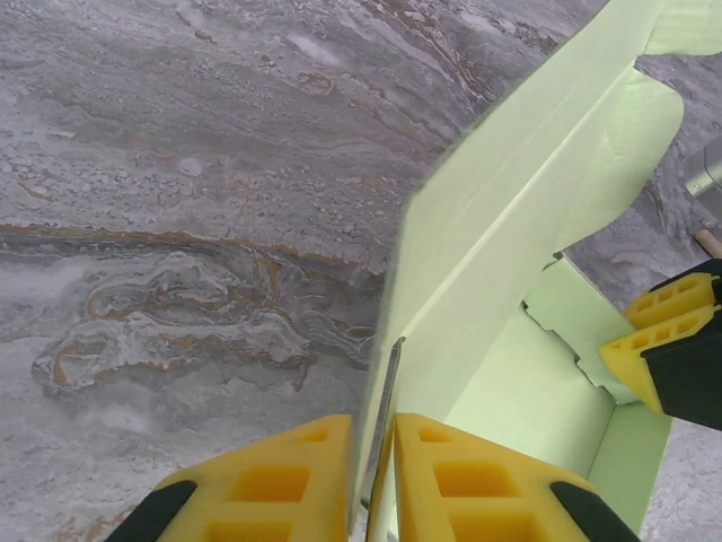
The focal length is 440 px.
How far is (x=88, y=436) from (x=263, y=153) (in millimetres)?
148

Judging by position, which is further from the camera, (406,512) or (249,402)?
(249,402)

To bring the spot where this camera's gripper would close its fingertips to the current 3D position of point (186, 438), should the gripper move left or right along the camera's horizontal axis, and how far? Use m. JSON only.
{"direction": "left", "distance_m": 0.072}

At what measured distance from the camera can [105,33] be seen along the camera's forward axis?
21.7 centimetres

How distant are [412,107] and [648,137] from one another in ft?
0.48

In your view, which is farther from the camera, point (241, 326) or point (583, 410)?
point (583, 410)

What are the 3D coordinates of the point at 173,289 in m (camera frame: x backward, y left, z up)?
(-0.190, 0.083, -0.008)

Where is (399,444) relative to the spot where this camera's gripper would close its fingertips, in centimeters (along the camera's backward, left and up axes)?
(1.8, -0.4, 0.6)

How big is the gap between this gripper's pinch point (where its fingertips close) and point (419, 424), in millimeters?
15

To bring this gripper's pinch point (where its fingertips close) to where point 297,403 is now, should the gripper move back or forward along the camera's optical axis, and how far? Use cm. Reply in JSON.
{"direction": "forward", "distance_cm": 10.1}

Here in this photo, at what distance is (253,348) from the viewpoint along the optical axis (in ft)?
0.64

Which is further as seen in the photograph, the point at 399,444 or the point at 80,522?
the point at 80,522

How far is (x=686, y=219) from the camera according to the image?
37.0 centimetres

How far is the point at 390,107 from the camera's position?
0.28 meters

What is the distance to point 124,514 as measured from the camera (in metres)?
0.16

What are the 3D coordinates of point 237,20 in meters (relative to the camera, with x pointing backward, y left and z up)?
(-0.253, 0.074, 0.144)

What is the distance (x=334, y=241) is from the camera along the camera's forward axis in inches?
9.02

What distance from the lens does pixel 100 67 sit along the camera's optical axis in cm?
21.0

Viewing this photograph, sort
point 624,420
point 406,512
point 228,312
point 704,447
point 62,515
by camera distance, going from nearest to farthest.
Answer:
point 406,512 < point 62,515 < point 228,312 < point 624,420 < point 704,447

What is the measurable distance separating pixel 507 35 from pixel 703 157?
0.22 metres

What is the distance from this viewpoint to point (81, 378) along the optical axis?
0.544 ft

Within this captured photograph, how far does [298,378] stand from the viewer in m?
0.20

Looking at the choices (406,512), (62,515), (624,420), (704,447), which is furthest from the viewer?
(704,447)

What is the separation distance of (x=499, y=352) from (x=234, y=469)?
0.19 meters

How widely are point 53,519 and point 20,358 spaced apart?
2.26 inches

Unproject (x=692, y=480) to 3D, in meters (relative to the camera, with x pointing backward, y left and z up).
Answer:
(-0.272, -0.202, -0.129)

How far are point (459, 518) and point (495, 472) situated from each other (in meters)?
0.01
